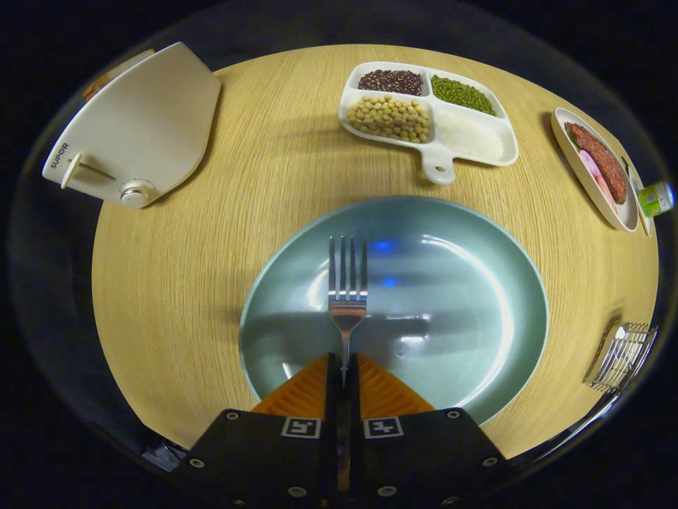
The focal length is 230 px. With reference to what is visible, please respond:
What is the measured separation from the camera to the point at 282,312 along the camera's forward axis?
14.8 centimetres

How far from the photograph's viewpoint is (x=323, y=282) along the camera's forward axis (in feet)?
0.496

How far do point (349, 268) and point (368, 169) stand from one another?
9.3 cm

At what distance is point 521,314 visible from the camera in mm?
122

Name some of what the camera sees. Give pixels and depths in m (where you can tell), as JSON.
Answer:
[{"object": "wooden counter", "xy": [183, 283], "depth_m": 0.177}, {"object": "cream-coloured appliance", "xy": [140, 127]}, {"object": "white divided tray", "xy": [441, 166], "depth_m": 0.145}, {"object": "small green-capped bottle", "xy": [656, 198]}, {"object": "fork", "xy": [347, 297], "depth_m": 0.146}, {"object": "wire cutlery holder", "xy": [624, 357]}]

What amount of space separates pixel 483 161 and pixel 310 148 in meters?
0.147

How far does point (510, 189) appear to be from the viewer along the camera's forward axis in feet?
0.506

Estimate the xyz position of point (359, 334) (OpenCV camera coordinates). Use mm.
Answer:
(14, 62, 148)

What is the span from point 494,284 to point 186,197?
281 mm

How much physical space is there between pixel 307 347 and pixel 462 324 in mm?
111

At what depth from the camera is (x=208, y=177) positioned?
0.624 feet

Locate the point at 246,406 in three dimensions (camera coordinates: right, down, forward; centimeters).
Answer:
(-8.9, 16.2, 15.8)

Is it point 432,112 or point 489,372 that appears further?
point 432,112

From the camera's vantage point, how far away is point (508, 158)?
0.470 ft

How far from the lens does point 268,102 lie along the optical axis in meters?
0.200

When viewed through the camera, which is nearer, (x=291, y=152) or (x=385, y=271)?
(x=385, y=271)

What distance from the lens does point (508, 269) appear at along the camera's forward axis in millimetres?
126

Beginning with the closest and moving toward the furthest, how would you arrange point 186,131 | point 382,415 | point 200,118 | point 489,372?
point 382,415 < point 489,372 < point 186,131 < point 200,118
